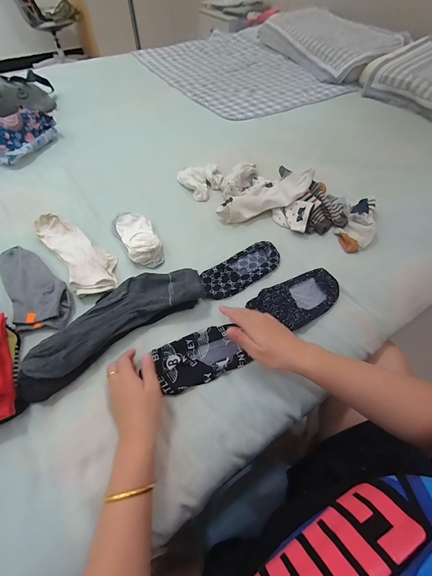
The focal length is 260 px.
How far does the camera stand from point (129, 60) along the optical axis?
127.5 cm

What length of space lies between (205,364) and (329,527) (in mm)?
240

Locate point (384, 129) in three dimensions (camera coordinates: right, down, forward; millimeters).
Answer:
(706, -665, 1087)

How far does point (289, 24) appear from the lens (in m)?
1.260

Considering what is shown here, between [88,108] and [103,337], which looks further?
[88,108]

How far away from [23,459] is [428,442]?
497 mm

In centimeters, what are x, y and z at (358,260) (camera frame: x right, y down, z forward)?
(30.0, -5.7, 54.7)

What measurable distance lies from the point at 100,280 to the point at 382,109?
4.170ft

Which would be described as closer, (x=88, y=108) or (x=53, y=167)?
(x=53, y=167)

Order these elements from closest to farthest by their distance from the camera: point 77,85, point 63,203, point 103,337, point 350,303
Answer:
point 103,337 < point 350,303 < point 63,203 < point 77,85

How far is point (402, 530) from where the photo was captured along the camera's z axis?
0.626 ft

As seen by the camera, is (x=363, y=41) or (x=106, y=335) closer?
(x=106, y=335)

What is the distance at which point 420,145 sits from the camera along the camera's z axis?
100.4cm

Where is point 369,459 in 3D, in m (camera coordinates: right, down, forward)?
(0.240, 0.268, 0.405)

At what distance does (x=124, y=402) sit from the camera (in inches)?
13.18

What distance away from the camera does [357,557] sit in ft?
0.619

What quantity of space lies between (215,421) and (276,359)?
125 millimetres

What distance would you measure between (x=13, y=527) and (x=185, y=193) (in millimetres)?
662

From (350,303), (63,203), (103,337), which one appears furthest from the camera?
(63,203)

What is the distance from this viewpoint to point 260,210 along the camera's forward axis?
2.009 feet

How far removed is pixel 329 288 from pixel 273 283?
0.106 meters

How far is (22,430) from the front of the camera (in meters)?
0.357

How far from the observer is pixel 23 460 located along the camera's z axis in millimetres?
333
